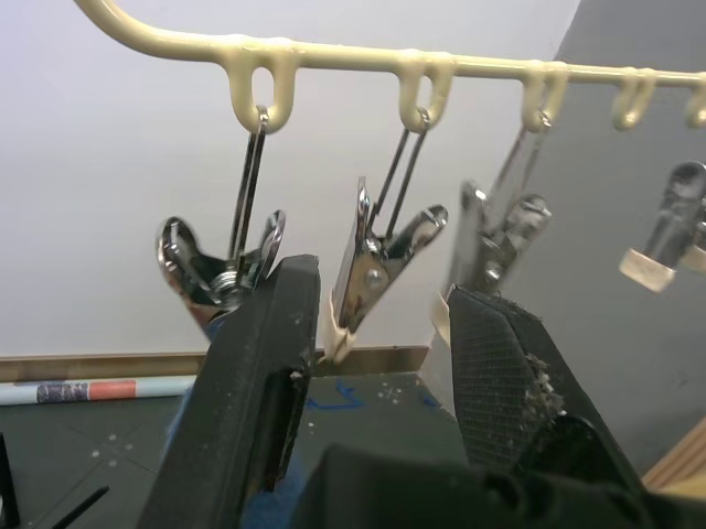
Could you estimate how far the point at [228, 364] is from the camera? In mm, please. Answer in JSON.
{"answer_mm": 63}
What's the depth to the point at [541, 456]? In mm, please. Answer in JSON.
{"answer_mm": 64}
In terms of depth, which comes first from the camera: the point at [396, 504] or the point at [597, 416]? Answer in JSON.
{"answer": "point at [396, 504]"}
Camera-to-point at [234, 333] range? In mm, please. Answer in JSON.
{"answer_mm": 69}
